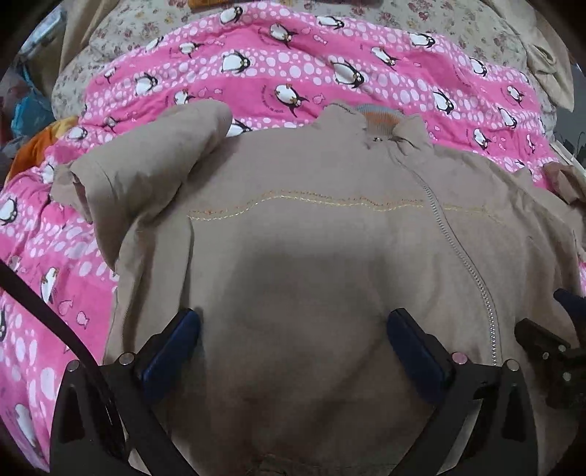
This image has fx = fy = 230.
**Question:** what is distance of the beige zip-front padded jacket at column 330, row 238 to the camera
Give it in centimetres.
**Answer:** The camera is 13.1 cm from the beige zip-front padded jacket at column 330, row 238.

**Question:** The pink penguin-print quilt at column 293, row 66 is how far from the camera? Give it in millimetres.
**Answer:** Approximately 277 mm.

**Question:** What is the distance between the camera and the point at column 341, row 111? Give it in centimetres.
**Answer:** The depth is 26.2 cm.

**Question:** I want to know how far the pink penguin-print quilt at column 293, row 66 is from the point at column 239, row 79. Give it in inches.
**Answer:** My estimate is 3.5 in.

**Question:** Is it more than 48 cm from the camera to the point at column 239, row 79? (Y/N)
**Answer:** N

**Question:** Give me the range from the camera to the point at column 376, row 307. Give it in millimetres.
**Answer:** Somewhere near 104 mm.

